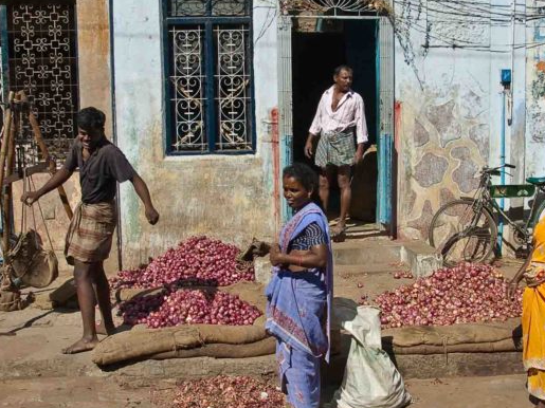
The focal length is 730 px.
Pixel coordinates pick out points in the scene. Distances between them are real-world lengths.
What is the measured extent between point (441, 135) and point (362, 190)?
4.26 ft

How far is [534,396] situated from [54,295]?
4.36m

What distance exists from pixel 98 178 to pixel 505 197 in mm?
4713

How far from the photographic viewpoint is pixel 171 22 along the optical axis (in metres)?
8.26

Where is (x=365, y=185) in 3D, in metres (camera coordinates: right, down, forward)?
(1.20, -0.24, 9.27)

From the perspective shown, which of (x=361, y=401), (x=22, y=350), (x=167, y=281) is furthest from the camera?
(x=167, y=281)

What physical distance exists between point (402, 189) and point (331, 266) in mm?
4221

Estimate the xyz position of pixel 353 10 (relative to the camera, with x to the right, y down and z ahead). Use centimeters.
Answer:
(95, -226, 835)

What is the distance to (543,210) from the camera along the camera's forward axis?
335 inches

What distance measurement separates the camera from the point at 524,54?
8577mm

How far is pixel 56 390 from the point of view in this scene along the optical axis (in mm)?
5370

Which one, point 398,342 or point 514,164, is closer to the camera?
point 398,342

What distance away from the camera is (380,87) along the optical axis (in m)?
8.38

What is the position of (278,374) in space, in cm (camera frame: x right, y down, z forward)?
(4, 111, 479)

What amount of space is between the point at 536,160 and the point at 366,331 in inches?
193

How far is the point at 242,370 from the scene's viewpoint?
538 cm

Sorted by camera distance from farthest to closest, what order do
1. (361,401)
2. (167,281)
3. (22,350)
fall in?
(167,281)
(22,350)
(361,401)

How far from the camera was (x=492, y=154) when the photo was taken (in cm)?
870

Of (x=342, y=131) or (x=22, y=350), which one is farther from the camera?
(x=342, y=131)

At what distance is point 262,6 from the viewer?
8.19 m

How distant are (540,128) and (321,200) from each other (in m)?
2.92

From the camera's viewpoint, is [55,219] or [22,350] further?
[55,219]

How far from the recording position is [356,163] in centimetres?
797
